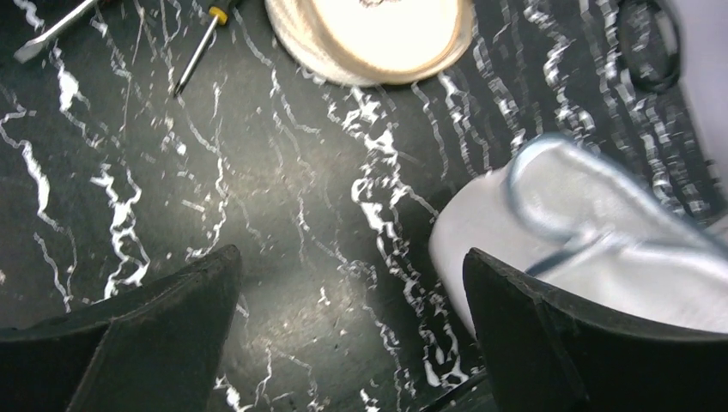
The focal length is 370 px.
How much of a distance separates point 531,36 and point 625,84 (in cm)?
16.2

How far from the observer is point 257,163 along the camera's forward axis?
305 millimetres

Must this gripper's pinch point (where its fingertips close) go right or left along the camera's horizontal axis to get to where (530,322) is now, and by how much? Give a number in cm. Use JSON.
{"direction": "right", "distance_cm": 4.6}

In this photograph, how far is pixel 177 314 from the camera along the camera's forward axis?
97mm

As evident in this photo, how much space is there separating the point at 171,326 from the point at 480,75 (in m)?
0.39

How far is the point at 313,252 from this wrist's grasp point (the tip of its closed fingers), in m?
0.17

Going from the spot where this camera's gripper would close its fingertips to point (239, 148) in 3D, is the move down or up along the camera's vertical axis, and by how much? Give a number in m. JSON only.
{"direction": "up", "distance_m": 0.068}

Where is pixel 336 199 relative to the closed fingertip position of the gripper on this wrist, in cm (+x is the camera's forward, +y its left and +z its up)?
(17.6, 1.6, 2.7)

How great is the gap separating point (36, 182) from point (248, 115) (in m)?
0.15

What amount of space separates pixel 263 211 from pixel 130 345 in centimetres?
22.9

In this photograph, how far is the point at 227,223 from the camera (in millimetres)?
291

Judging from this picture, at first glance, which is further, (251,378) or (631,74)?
(631,74)

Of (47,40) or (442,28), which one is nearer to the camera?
(47,40)

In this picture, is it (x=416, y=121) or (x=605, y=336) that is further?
(x=416, y=121)

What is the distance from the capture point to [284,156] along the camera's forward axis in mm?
313

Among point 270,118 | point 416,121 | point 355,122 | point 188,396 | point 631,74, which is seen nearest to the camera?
point 188,396

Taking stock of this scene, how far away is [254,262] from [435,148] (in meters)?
0.20

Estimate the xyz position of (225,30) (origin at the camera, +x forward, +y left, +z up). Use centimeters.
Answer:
(30.6, 11.0, 14.9)

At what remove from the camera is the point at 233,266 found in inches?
5.54

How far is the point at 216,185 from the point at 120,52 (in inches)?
4.78

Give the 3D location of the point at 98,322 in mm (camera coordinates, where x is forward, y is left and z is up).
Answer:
(74, 52, -23)

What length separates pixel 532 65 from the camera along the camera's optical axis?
16.80 inches

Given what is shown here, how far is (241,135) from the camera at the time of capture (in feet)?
0.99

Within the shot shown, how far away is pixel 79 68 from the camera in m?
0.27

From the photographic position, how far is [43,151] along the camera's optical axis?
0.831ft

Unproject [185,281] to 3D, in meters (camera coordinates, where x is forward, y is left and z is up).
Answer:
(0.104, 0.048, -0.020)

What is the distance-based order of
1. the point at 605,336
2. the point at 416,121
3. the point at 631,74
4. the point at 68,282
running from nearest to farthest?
the point at 605,336 < the point at 68,282 < the point at 416,121 < the point at 631,74
